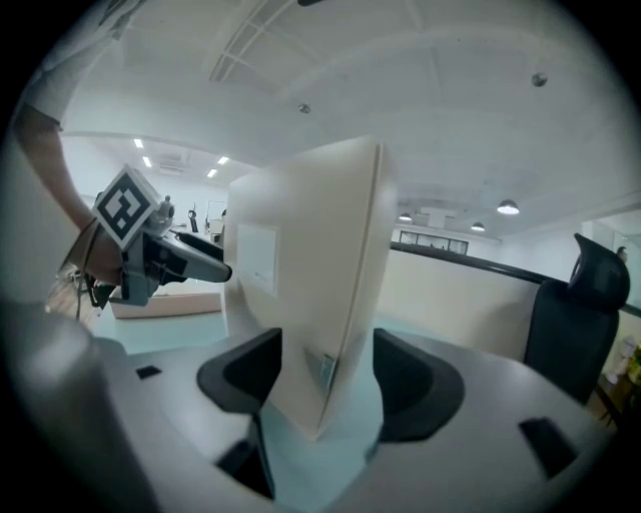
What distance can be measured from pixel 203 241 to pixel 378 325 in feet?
1.692

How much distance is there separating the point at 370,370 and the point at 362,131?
404.3cm

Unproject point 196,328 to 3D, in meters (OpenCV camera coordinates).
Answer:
(-0.316, 0.181, 0.277)

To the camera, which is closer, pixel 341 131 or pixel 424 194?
pixel 341 131

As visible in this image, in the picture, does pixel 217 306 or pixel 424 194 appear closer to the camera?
pixel 217 306

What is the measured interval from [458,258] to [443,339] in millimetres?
281

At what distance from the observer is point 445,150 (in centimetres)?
256.9

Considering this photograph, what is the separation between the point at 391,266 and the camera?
52.3cm

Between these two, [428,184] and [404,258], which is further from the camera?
[428,184]

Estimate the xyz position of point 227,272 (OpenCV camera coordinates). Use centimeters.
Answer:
(-12.2, 2.2, 16.6)

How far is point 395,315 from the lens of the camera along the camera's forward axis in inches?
20.19

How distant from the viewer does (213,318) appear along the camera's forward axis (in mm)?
333

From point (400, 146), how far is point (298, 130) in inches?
95.33

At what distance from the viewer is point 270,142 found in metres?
2.511

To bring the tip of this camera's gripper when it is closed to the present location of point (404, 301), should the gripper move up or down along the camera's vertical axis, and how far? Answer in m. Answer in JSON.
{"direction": "down", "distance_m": 0.117}

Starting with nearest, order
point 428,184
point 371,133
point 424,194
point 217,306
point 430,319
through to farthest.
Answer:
point 217,306
point 430,319
point 371,133
point 428,184
point 424,194

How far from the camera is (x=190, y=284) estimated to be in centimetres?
35.6

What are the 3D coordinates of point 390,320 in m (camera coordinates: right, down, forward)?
(0.229, 0.240, 0.498)

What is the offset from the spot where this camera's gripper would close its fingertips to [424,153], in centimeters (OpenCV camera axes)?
(243.4, -255.7, 285.9)

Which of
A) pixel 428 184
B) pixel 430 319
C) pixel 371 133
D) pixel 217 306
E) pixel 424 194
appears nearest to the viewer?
pixel 217 306

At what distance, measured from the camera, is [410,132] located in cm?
248.6

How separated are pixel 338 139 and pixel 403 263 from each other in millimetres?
4008

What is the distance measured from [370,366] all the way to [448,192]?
616.0 cm

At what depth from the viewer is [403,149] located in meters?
3.085

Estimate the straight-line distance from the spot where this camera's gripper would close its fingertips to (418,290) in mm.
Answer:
486

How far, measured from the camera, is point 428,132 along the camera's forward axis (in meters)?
2.289

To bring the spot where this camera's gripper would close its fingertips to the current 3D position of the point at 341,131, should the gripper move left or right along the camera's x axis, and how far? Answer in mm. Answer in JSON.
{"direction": "right", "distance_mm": 337}
